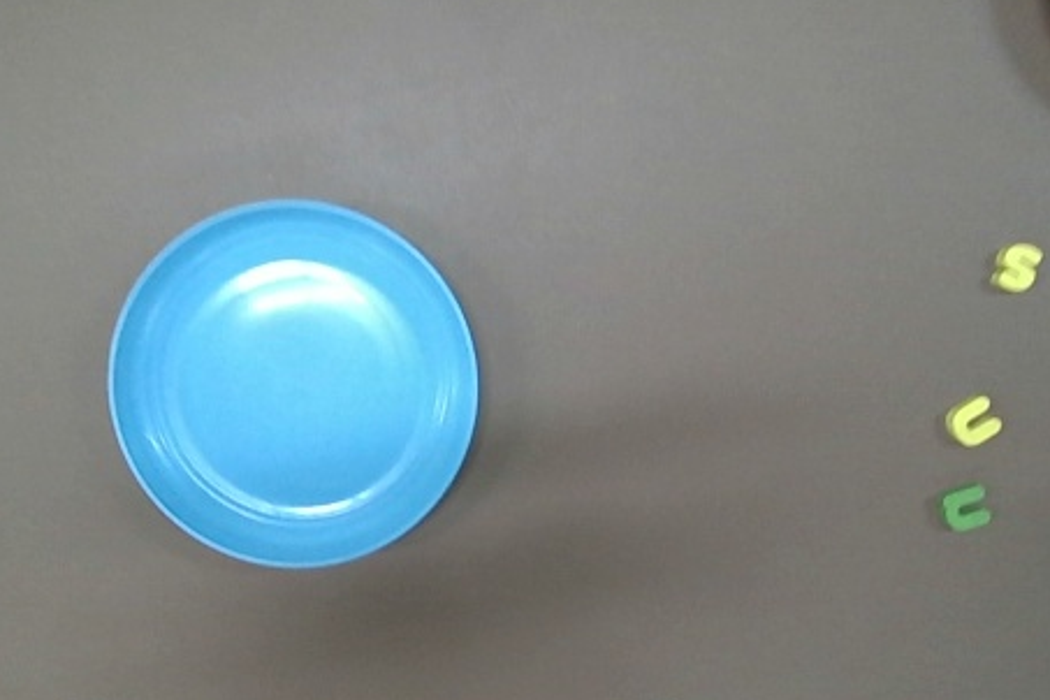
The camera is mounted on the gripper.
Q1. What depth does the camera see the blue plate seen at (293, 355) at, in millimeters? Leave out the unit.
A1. 497

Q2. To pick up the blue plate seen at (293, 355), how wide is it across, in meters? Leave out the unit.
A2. 0.198

